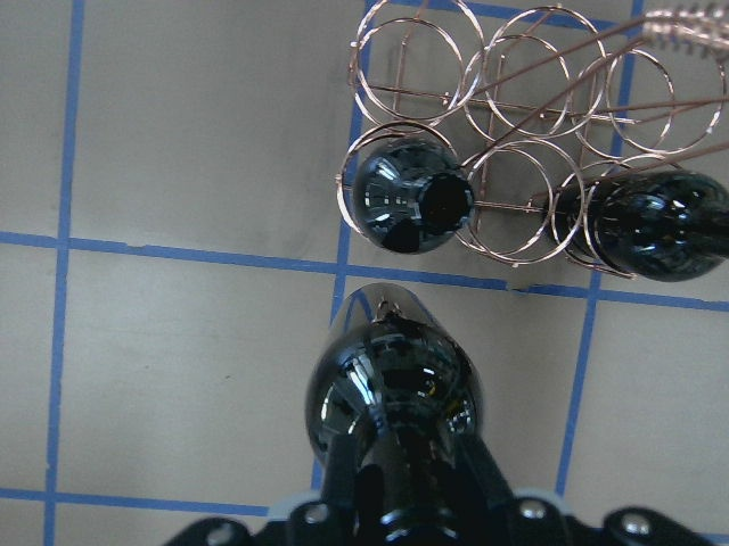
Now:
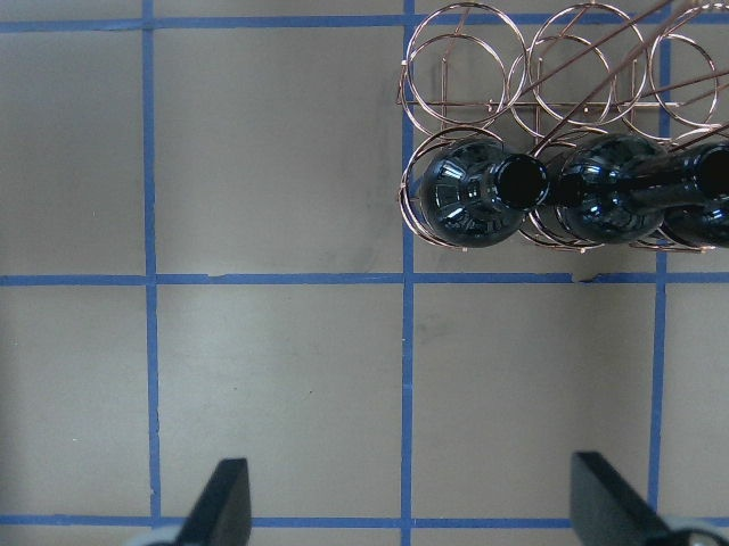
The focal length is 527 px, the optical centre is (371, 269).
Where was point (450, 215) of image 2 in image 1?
[378, 219]
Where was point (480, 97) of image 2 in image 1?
[436, 88]
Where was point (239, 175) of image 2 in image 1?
[170, 140]
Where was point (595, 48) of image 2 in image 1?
[559, 56]
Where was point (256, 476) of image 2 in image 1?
[163, 458]
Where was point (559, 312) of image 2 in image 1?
[490, 318]
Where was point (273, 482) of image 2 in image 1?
[180, 466]
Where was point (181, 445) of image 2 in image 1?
[84, 420]
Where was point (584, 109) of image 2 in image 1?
[540, 115]
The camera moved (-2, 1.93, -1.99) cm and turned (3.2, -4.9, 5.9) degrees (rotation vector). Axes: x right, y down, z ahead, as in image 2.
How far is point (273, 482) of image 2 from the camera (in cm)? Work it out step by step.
In image 1: (180, 466)
Lens distortion: small
Without the rotation = (180, 466) rotated by (-3.2, 4.9, -5.9) degrees = (248, 511)
Shift in y = 511 − 482 = 29 px
Pixels from centre = 511 − 269 = 242 px
Depth = (focal length × move down − pixels from centre × move ahead) ÷ shift = (527 × 1.93 − 242 × (-1.99)) ÷ 29 = (1017.11 − (-481.58)) ÷ 29 = 1498.69 ÷ 29 = 51.7 cm
